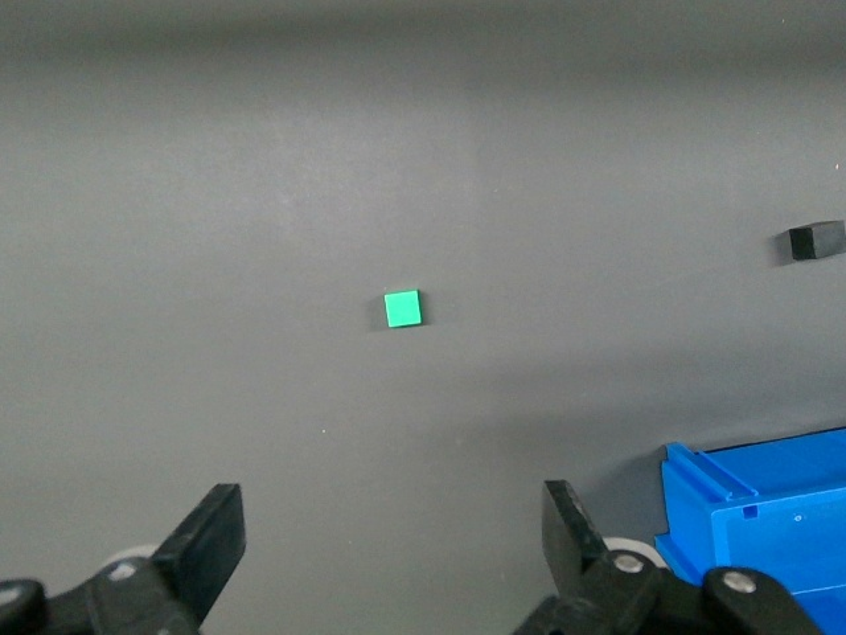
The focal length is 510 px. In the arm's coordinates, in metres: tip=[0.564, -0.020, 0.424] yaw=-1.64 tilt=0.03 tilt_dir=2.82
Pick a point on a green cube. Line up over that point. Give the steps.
Green cube: at (403, 303)
Going straight down, the gripper lands at: (421, 335)
Gap right in the picture ≈ -0.019 m
Gap up in the picture ≈ 0.038 m
Picture right, in the arm's axes = (cos(yaw), sin(yaw)) = (cos(-1.64), sin(-1.64)) = (-0.069, -0.998)
Picture up, in the arm's axes = (-sin(yaw), cos(yaw)) = (0.998, -0.069)
Move = gap right * picture right + gap up * picture up = -0.019 * (-0.069, -0.998) + 0.038 * (0.998, -0.069) = (0.039, 0.016) m
New position = tip + move = (0.564, -0.020) + (0.039, 0.016) = (0.603, -0.004) m
Distance to move = sqrt(0.039^2 + 0.016^2) = 0.042 m
Lined up already (within 0.02 m)? 0.042 >= 0.02, so no
